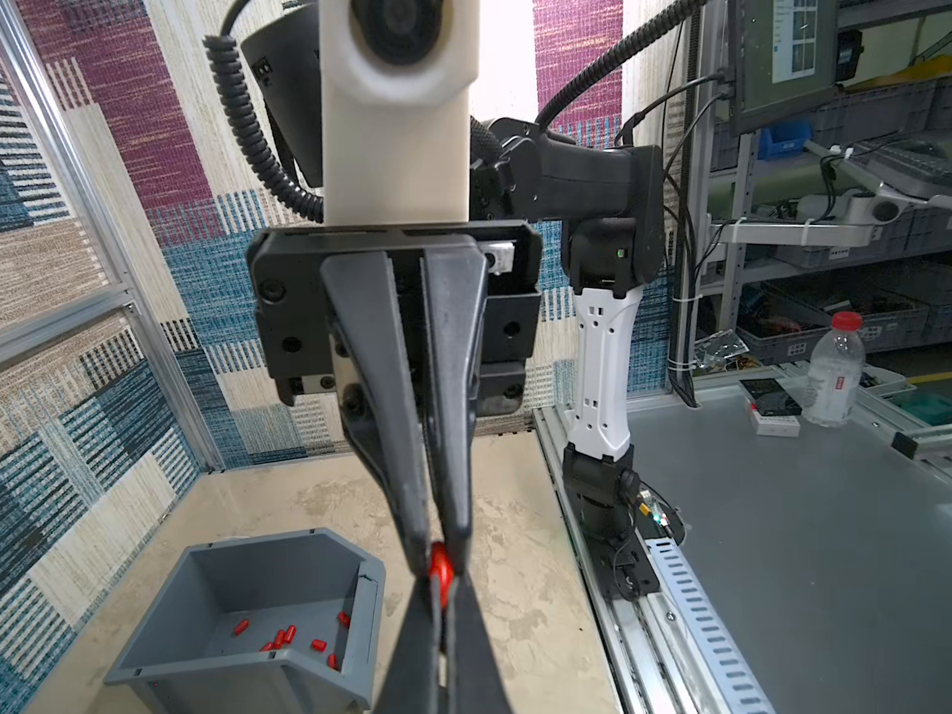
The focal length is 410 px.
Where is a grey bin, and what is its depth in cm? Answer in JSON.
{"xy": [272, 574], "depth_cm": 55.0}
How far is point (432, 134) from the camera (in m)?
0.121
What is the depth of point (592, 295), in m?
0.438
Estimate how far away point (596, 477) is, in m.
0.506
